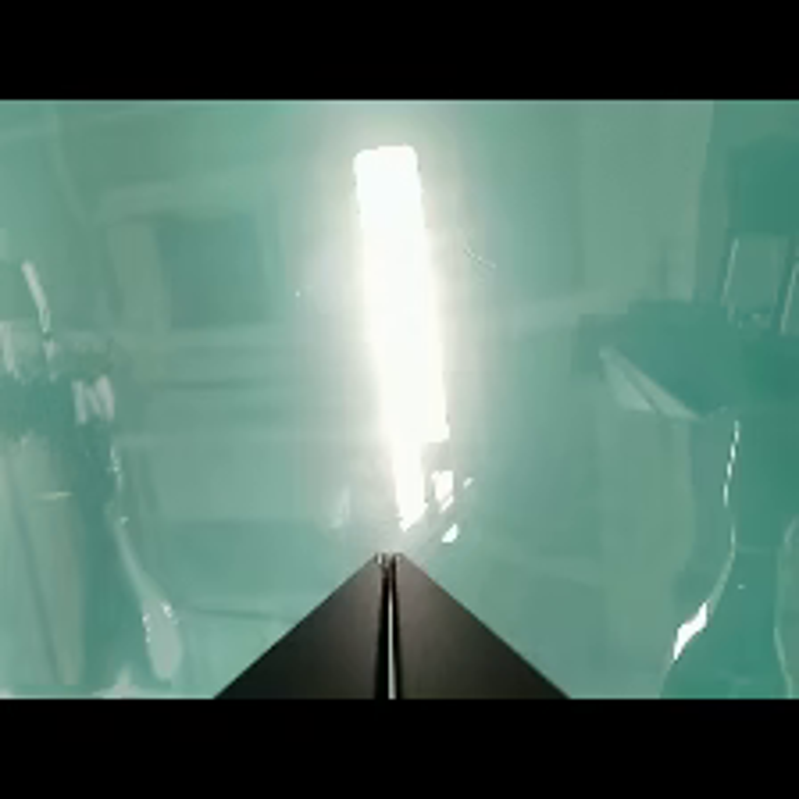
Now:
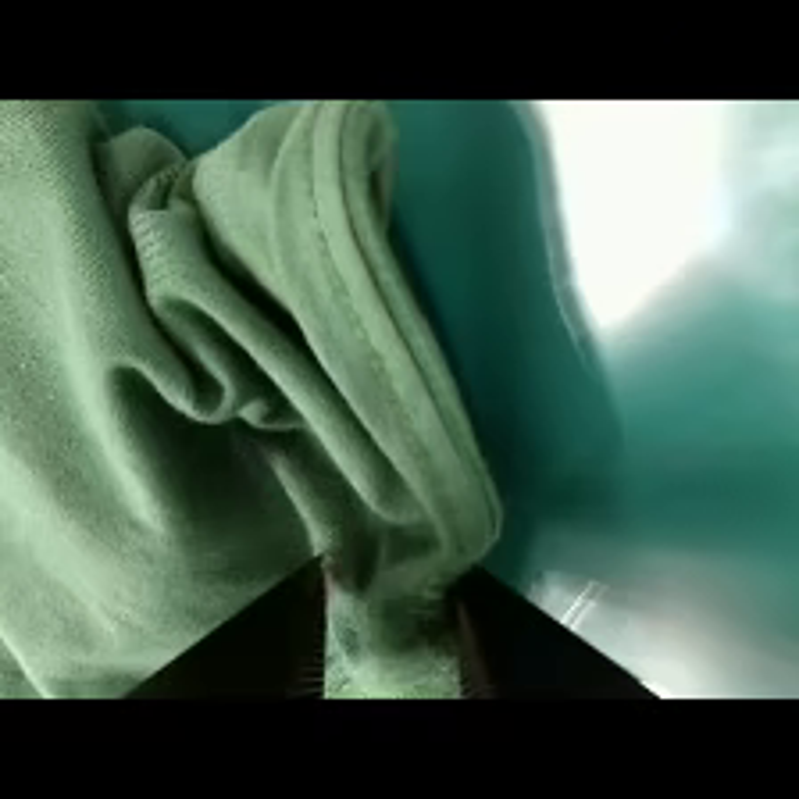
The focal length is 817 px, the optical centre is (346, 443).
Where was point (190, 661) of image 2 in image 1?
on the gripper
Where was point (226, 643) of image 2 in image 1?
on the gripper
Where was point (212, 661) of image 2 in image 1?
on the gripper
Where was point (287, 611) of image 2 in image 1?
on the gripper
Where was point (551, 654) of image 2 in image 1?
on the gripper
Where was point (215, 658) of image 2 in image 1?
on the gripper
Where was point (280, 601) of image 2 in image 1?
on the gripper
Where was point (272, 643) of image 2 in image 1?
on the gripper
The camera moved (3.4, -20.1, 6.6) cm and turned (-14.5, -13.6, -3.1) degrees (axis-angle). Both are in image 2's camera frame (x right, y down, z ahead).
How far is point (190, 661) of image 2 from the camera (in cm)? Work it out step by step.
Match in image 1: it moves with the camera, so can't triangulate
Estimated depth ≈ 11.8 cm
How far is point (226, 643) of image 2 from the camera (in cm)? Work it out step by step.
Match in image 1: it moves with the camera, so can't triangulate
Estimated depth ≈ 12.4 cm
